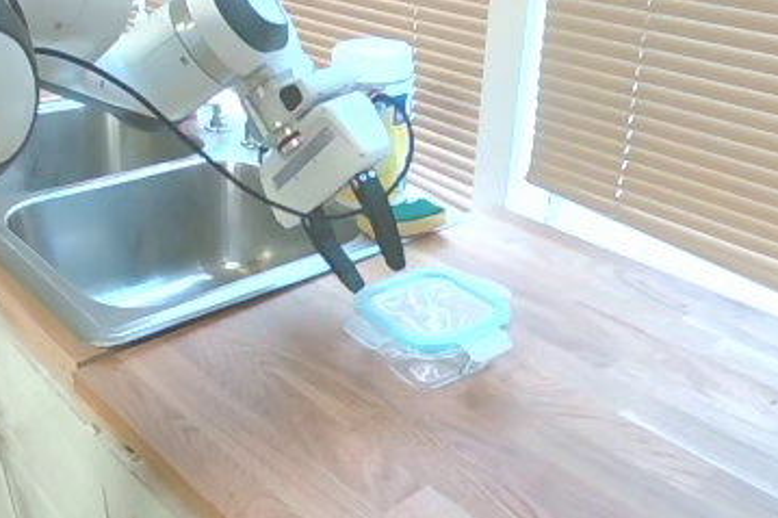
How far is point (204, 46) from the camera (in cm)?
76.3
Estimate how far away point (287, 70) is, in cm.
84.5
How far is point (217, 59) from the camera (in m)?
0.77
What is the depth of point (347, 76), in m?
0.81
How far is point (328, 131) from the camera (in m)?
0.82
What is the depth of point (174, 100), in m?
0.80
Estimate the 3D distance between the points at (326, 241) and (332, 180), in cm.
8.5
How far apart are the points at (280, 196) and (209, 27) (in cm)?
22.3
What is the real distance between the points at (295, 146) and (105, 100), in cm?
19.6
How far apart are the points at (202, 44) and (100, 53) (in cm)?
8.9
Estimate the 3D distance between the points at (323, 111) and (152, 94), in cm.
15.9
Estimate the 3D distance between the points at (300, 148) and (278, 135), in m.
0.03
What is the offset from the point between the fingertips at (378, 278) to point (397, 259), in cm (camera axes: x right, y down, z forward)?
1.7, -1.7, -4.3
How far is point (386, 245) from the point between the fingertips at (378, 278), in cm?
5.7
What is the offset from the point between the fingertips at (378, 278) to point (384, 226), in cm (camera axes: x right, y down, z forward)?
0.4, -4.9, -4.8
